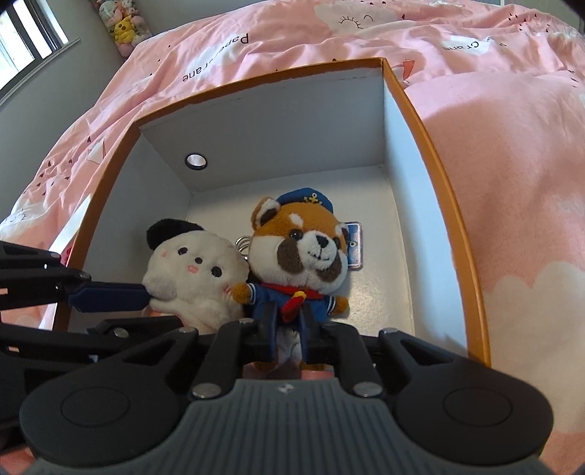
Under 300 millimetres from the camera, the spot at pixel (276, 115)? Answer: yes
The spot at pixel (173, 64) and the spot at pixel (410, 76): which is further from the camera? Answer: the spot at pixel (173, 64)
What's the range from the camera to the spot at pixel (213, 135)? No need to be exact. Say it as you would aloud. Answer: two hundred twenty-six millimetres
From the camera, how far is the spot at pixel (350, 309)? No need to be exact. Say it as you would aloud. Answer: one hundred eighty-five millimetres
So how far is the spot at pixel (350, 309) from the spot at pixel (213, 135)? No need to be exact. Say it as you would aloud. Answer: one hundred eighty-six millimetres
